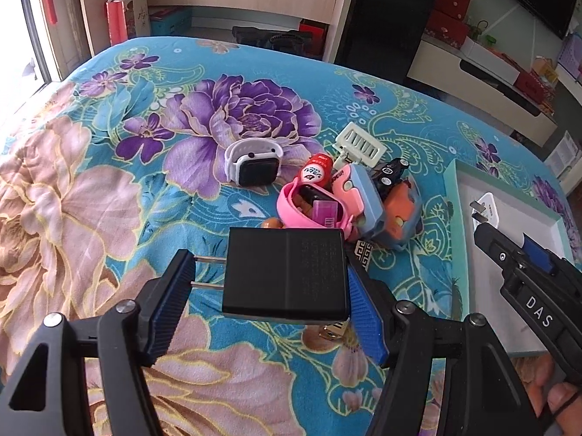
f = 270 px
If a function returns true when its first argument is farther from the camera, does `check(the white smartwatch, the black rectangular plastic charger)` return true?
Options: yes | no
yes
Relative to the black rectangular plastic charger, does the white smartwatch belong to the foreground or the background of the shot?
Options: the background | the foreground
the background
